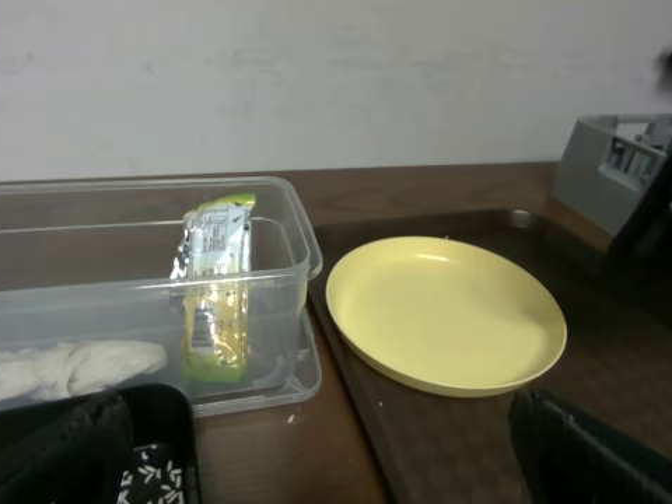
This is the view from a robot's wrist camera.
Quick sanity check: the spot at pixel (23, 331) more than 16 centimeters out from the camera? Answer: Yes
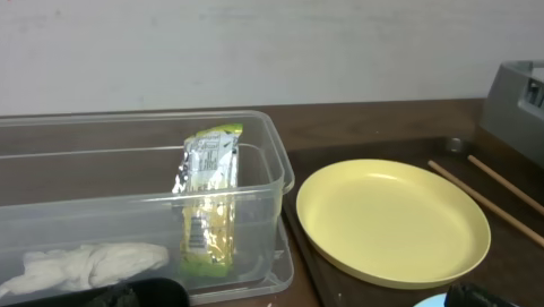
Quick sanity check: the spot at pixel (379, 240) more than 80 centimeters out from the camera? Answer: No
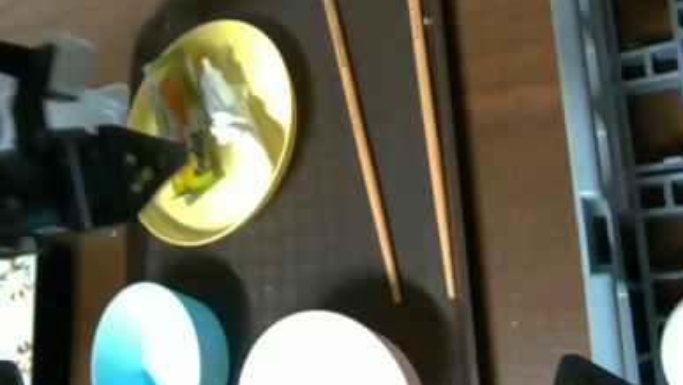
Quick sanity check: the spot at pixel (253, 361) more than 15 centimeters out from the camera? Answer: Yes
